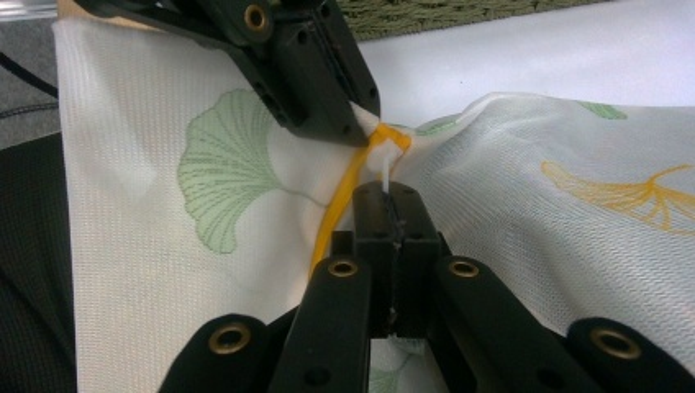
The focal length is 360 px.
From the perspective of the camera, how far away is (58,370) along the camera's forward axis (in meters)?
0.198

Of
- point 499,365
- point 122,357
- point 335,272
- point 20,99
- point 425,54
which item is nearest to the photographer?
point 499,365

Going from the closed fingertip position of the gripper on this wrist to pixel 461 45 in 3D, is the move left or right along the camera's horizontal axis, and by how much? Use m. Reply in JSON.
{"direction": "right", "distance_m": 0.070}

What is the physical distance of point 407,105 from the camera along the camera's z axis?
0.218 metres

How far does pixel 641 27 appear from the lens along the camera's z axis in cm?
27.6

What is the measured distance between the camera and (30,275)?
0.684 feet

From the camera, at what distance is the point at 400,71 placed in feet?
0.747

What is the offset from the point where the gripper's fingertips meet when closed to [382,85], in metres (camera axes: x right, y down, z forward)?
(0.014, -0.078, 0.109)

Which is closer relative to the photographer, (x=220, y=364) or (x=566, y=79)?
(x=220, y=364)

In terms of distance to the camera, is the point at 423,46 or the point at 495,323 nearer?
the point at 495,323

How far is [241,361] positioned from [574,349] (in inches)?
2.07

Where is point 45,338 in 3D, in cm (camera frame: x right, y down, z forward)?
(-17.1, 8.0, 20.1)

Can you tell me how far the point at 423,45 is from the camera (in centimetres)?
23.8

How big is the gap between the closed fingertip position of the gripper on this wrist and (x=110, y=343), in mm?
135

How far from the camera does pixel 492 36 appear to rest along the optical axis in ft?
0.816

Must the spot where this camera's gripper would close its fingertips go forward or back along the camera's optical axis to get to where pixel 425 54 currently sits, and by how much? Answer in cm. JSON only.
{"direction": "forward", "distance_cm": 12.3}

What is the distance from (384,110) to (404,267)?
0.153 metres

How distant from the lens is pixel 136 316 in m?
0.159

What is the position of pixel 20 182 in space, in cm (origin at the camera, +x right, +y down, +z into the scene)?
(-21.2, -1.0, 23.0)

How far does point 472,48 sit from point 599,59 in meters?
0.096

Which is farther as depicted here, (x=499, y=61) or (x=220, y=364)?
(x=499, y=61)

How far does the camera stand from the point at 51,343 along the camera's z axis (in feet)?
0.660

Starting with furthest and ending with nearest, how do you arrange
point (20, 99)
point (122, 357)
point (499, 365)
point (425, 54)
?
point (20, 99) → point (425, 54) → point (122, 357) → point (499, 365)

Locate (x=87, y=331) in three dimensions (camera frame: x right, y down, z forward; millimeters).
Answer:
(-115, 60, 157)

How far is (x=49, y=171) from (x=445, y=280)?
0.274m

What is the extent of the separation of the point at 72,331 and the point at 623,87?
15.26 inches

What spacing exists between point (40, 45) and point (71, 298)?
38.48 inches
